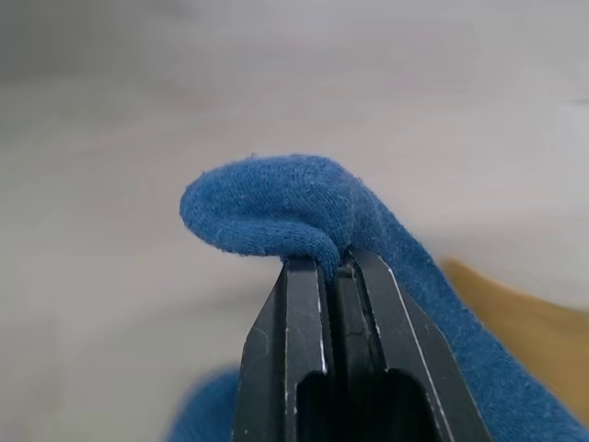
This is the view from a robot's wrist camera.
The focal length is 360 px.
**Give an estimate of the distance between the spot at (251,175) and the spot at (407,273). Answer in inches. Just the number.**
2.3

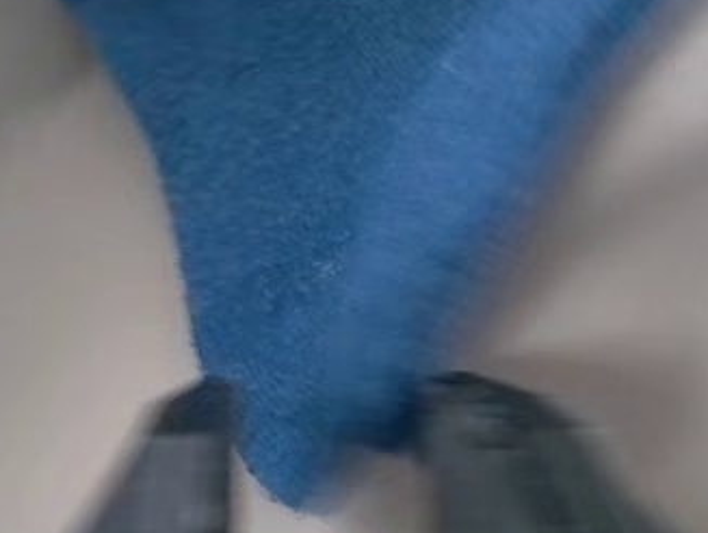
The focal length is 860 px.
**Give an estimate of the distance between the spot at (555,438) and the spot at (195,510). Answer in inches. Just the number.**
1.3

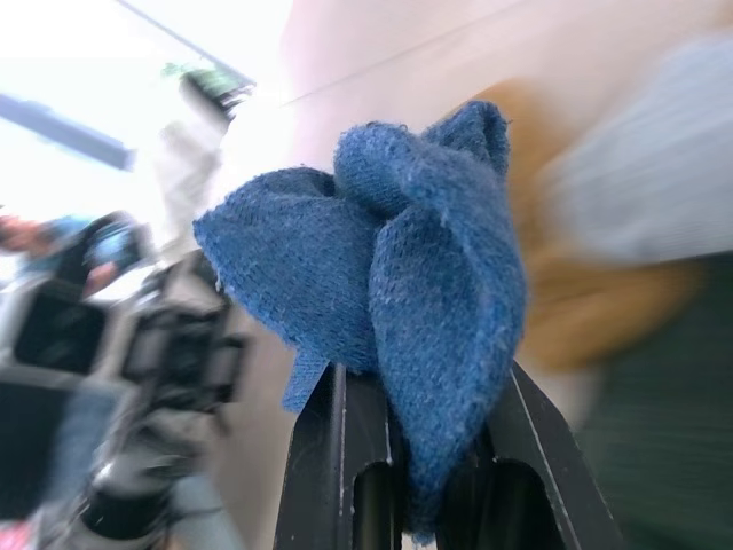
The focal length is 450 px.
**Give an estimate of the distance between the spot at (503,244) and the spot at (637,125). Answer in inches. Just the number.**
6.4

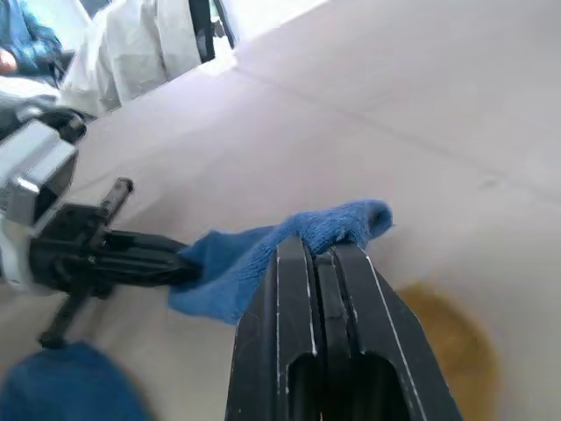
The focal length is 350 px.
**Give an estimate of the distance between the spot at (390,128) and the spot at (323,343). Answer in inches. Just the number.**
10.1

